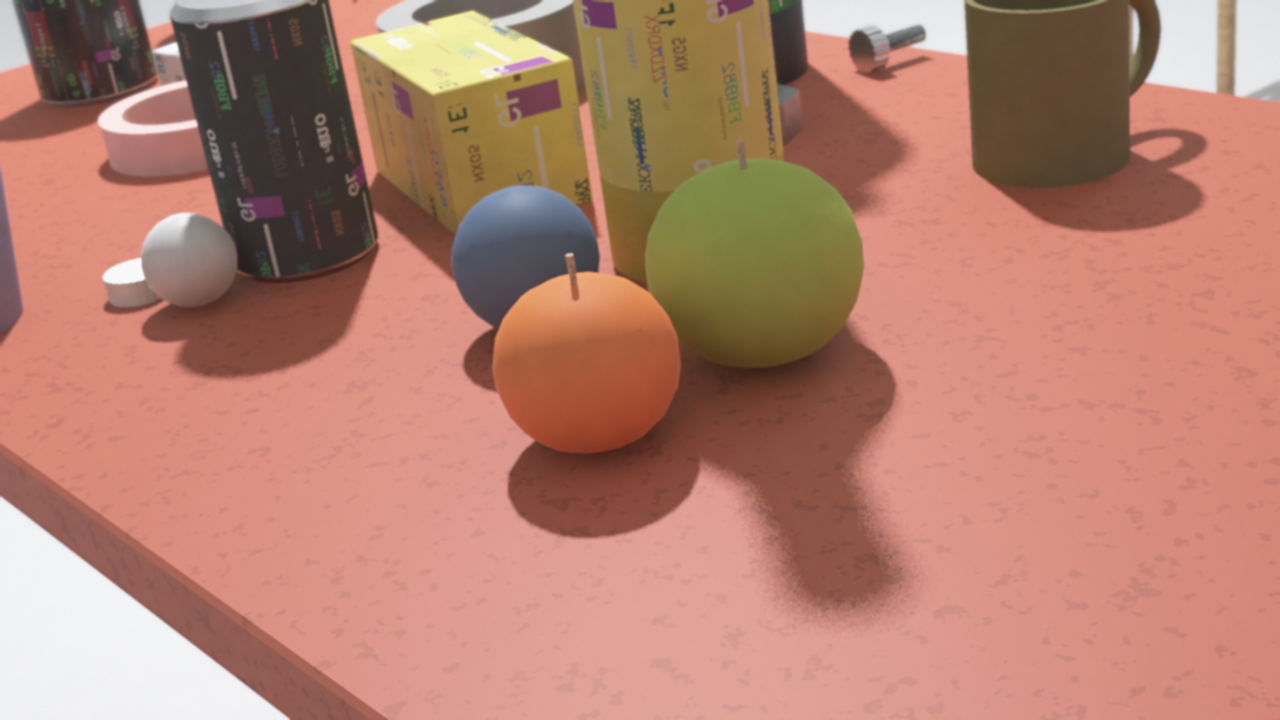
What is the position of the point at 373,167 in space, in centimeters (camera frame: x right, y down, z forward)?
(-13.6, -9.8, 87.9)

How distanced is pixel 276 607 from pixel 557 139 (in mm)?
320

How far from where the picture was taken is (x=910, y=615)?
1.529ft

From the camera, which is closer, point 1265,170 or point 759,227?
point 759,227

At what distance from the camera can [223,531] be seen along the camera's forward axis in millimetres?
558

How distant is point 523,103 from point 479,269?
147mm

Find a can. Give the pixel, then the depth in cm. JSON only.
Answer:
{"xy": [277, 134], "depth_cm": 71.6}

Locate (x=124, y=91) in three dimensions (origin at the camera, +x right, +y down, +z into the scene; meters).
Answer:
(-0.319, -0.166, 1.066)

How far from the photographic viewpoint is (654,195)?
26.64 inches

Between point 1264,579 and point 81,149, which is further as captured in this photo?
point 81,149

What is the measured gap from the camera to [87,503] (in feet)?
1.928

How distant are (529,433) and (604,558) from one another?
6.5cm

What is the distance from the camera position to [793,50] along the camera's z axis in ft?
2.993

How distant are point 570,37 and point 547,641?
52.8 centimetres

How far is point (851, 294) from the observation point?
1.942 feet

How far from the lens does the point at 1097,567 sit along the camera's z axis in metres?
0.475

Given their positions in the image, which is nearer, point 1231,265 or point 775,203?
point 775,203

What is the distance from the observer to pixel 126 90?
1.066 meters
